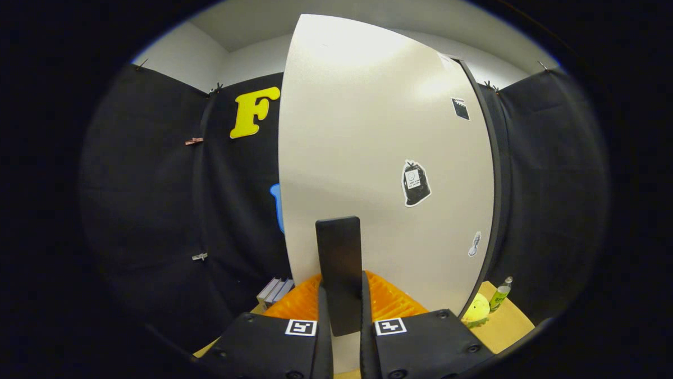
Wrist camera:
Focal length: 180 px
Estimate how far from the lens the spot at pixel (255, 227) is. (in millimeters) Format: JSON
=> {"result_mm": 811}
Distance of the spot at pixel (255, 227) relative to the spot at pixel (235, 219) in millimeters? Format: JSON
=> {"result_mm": 126}
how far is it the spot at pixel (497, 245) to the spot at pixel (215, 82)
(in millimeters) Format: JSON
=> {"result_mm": 2182}
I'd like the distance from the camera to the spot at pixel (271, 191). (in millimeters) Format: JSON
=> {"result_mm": 791}
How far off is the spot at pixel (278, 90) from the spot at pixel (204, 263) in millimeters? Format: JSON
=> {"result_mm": 1127}
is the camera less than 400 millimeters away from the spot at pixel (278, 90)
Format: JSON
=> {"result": false}
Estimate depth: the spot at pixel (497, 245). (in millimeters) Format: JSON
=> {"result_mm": 743}
